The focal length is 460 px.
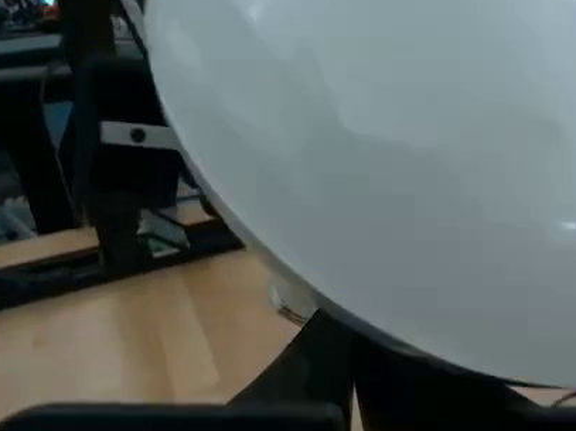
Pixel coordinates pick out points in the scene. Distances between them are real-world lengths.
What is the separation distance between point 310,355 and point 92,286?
0.581 m

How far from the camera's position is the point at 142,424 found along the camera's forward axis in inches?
1.38

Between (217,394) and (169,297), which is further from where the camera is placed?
(169,297)

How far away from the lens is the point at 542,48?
0.083 metres

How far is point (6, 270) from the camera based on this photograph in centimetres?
60.4

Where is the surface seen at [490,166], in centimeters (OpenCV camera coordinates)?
(3.3, -0.8, 7.3)

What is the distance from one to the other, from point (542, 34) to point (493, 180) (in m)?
0.034

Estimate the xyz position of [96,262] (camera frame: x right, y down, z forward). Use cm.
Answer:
(-25.2, 6.2, 61.5)

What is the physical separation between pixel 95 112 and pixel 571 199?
0.586ft

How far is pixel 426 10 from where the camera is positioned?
82 millimetres

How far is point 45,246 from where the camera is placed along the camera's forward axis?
0.684 m

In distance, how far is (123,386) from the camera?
439mm

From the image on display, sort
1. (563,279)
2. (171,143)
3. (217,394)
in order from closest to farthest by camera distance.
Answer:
(563,279) → (171,143) → (217,394)

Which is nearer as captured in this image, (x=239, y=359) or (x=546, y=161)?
(x=546, y=161)

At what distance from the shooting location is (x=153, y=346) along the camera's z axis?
0.484m

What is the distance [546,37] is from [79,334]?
536 mm

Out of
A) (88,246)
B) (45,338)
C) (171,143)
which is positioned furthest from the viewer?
(88,246)

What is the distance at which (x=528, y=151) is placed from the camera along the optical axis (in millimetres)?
75

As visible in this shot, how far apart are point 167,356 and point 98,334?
9.6cm

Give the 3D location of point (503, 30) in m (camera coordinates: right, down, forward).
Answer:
(0.040, -0.034, 0.083)

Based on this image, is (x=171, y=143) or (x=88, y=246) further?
(x=88, y=246)

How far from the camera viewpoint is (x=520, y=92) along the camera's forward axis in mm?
78

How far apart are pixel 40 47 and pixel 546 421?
41.93 inches
